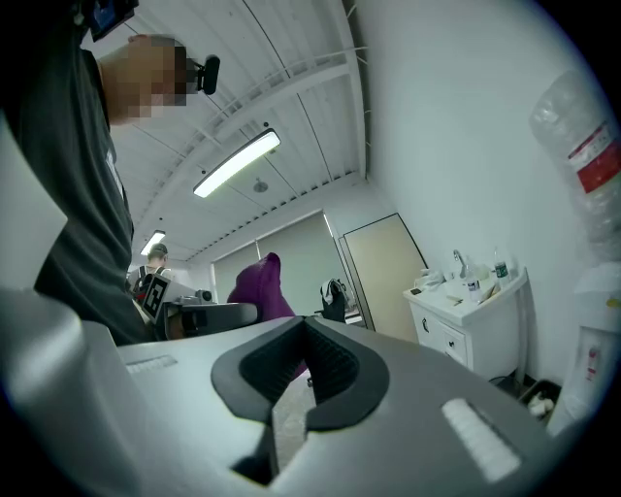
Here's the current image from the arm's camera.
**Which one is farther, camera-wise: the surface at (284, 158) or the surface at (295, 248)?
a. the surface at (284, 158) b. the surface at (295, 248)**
b. the surface at (295, 248)

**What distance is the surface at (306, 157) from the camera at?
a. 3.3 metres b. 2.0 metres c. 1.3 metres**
b. 2.0 metres

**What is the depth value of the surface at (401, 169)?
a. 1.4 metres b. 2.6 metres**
a. 1.4 metres

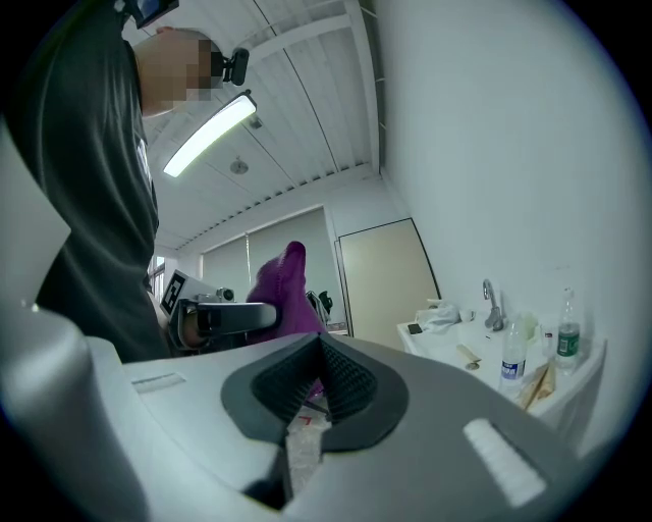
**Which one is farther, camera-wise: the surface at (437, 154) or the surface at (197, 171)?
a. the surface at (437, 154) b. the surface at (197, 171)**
b. the surface at (197, 171)

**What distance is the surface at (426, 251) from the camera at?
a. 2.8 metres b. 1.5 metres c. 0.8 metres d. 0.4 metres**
b. 1.5 metres

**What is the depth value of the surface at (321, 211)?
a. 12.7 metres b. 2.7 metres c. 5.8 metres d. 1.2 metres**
b. 2.7 metres

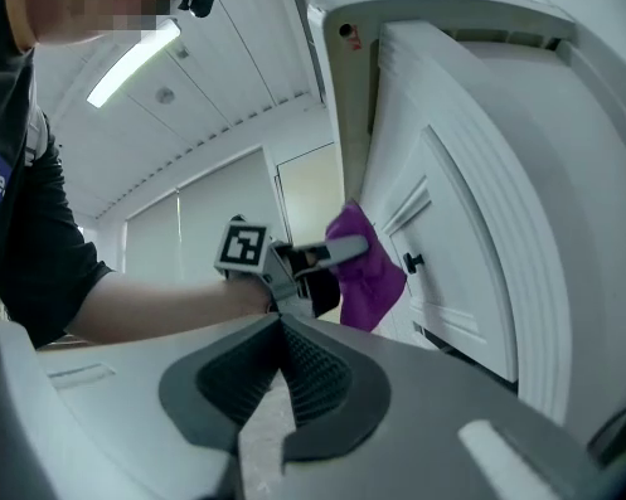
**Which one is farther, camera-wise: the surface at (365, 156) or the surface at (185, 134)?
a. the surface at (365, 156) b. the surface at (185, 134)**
b. the surface at (185, 134)

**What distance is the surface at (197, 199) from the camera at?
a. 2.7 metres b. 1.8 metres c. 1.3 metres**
a. 2.7 metres

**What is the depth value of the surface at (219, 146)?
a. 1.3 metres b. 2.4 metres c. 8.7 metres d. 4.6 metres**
b. 2.4 metres

